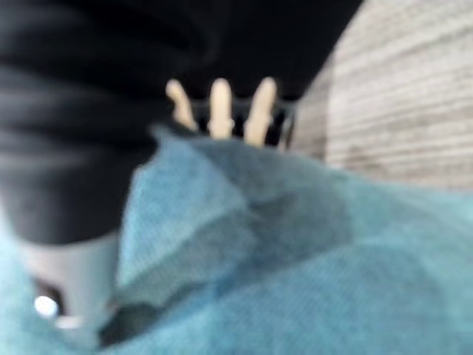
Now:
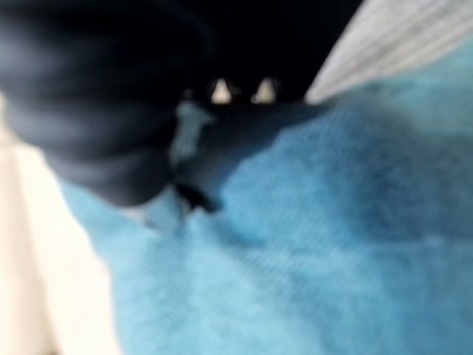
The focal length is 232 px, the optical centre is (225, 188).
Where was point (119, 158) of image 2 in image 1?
on the gripper
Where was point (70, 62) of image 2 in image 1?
on the gripper
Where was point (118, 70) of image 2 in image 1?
on the gripper
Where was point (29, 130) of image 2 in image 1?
moved
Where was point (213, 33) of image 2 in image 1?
on the gripper
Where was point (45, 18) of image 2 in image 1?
on the gripper
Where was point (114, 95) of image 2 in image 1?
on the gripper
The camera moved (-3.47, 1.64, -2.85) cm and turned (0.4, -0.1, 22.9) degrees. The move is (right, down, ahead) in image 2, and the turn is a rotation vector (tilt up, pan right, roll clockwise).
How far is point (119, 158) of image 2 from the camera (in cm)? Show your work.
In image 1: it moves with the camera, so can't triangulate
Estimated depth ≈ 7.0 cm
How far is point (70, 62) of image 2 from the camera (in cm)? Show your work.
In image 1: it moves with the camera, so can't triangulate
Estimated depth ≈ 4.8 cm
